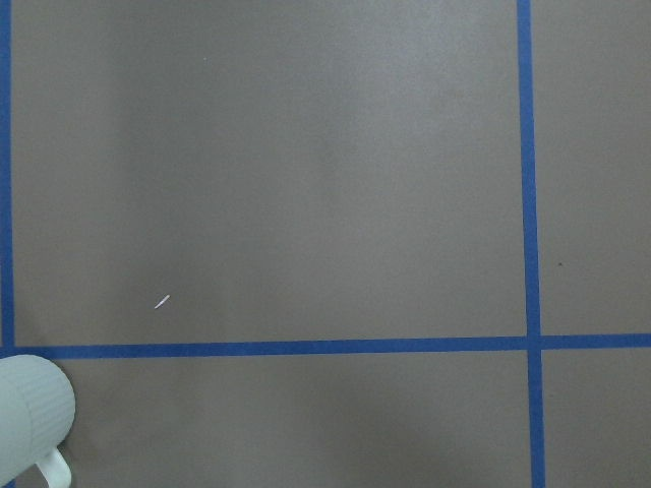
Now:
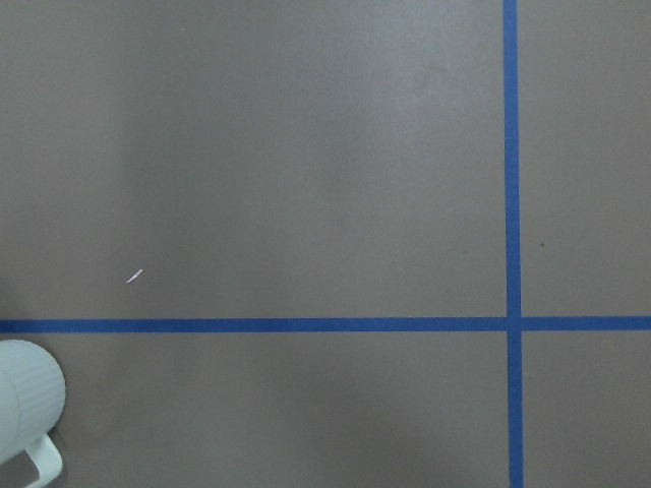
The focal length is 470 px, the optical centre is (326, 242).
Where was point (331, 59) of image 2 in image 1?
[349, 85]
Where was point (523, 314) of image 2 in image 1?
[542, 333]
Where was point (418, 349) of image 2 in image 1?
[440, 369]
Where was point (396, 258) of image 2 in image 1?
[416, 280]
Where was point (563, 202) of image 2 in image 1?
[579, 223]
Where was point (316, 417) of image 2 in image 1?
[341, 437]
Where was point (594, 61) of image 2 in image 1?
[608, 83]
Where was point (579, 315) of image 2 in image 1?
[597, 333]
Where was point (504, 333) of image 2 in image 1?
[524, 352]
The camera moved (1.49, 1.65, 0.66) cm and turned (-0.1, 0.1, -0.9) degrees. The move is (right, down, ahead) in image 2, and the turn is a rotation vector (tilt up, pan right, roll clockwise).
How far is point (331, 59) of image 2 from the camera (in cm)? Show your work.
Same point in image 1: (349, 85)
Lens distortion: small
Corrected for the turn = (349, 85) rotated by (0.1, -0.1, 0.9) degrees = (351, 84)
Parallax in y = 84 - 59 = 25 px
Pixels from centre = 84 - 242 = -158 px
Depth = (focal length * move down - pixels from centre * move ahead) / parallax = (470 * 1.65 - (-158) * 0.66) / 25 = (775.5 - (-104.28)) / 25 = 879.78 / 25 = 35.2 cm
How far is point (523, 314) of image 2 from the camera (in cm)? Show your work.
Same point in image 1: (542, 333)
Lens distortion: small
Corrected for the turn = (542, 333) rotated by (0.1, -0.1, 0.9) degrees = (539, 335)
Parallax in y = 335 - 314 = 21 px
Pixels from centre = 335 - 242 = 93 px
Depth = (focal length * move down - pixels from centre * move ahead) / parallax = (470 * 1.65 - 93 * 0.66) / 21 = (775.5 - 61.38) / 21 = 714.12 / 21 = 34.0 cm
